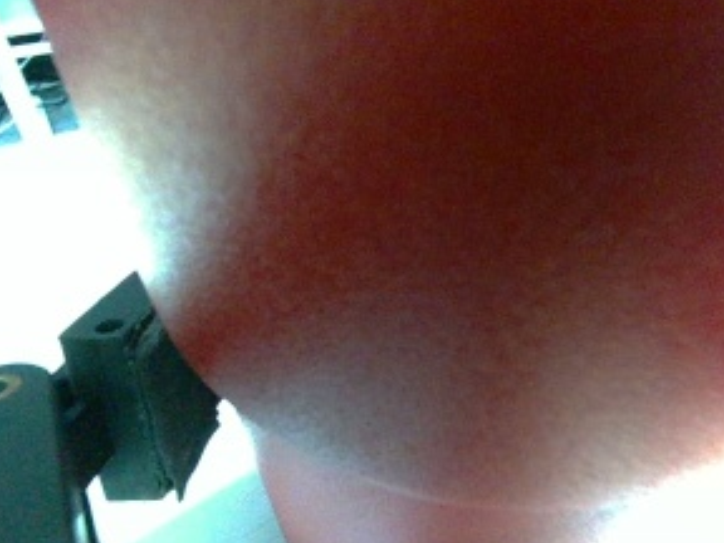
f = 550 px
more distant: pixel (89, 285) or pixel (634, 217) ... Pixel (89, 285).
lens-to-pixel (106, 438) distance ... 3.0 in.
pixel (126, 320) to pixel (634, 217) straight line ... 2.5 in.
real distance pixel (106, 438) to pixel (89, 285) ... 5.2 in.
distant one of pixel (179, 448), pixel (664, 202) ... Pixel (179, 448).
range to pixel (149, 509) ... 4.6 in.
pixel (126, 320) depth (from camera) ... 3.0 in.
